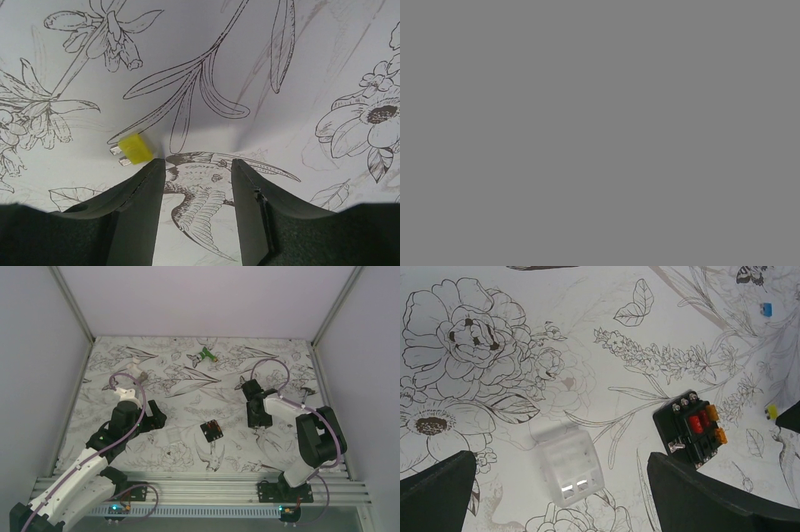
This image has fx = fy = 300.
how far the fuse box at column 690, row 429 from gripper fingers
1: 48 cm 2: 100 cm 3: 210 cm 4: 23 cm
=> 4
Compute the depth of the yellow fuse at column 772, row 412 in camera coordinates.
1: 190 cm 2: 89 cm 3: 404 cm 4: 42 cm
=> 4
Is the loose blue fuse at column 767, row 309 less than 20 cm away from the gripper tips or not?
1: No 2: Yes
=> 1
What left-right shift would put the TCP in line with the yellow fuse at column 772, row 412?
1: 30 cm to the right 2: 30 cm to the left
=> 1
